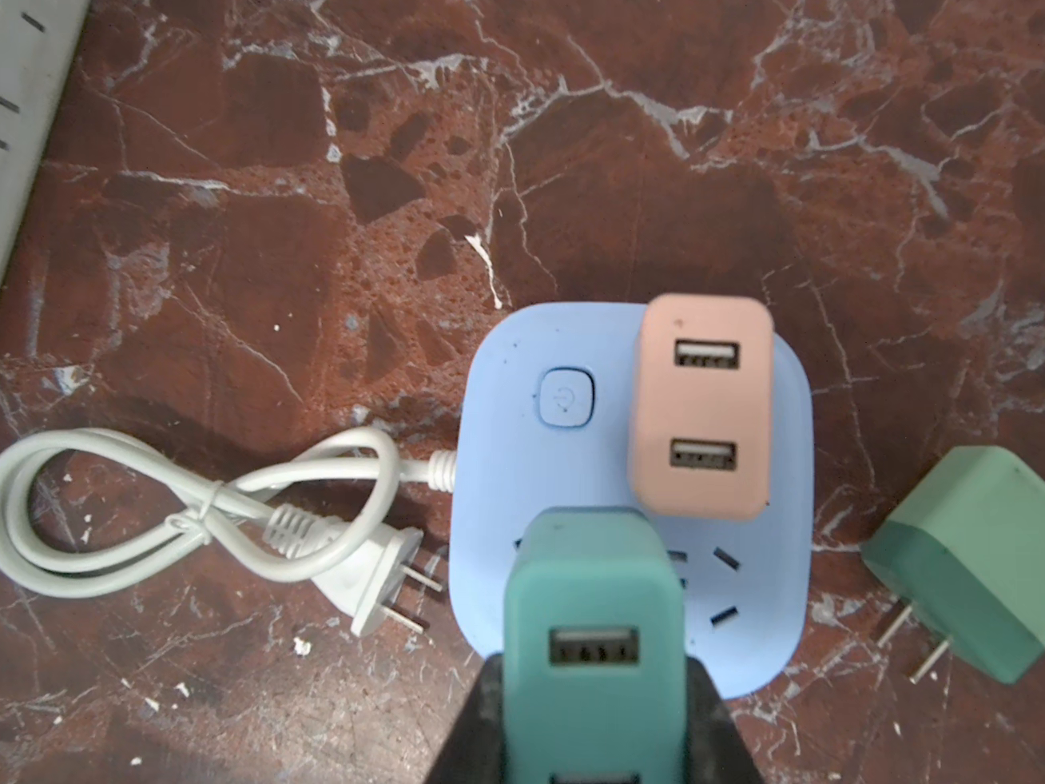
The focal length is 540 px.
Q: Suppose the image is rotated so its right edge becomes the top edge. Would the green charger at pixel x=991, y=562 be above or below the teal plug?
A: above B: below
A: A: above
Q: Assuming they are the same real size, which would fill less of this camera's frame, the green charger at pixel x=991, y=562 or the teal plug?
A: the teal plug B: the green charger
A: B: the green charger
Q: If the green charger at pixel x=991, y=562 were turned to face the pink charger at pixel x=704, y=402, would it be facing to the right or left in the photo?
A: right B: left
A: B: left
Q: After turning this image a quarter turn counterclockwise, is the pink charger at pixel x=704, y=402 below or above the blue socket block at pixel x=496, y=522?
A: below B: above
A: B: above
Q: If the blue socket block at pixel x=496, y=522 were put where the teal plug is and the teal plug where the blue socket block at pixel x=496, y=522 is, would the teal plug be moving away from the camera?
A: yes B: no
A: A: yes
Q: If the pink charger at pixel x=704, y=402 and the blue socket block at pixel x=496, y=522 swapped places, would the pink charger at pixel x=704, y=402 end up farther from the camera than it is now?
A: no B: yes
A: B: yes
